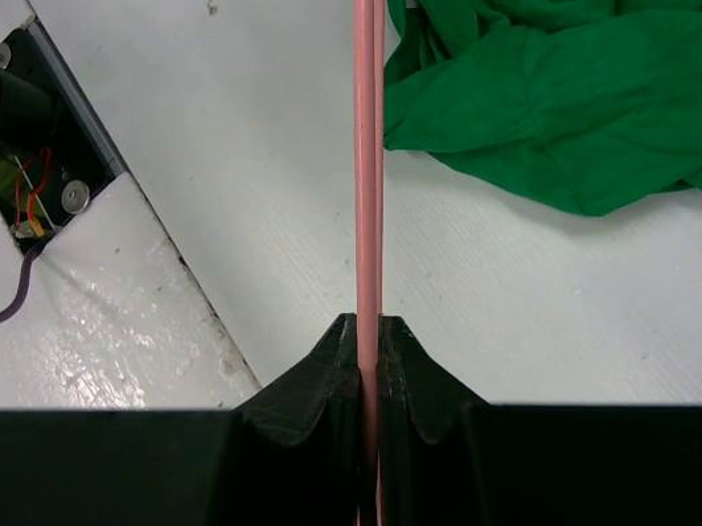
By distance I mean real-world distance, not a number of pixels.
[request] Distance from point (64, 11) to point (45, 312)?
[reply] 0.282 meters
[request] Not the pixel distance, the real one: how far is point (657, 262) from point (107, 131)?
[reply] 0.440 meters
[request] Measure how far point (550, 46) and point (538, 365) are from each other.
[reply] 0.198 meters
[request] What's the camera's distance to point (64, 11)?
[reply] 0.491 meters
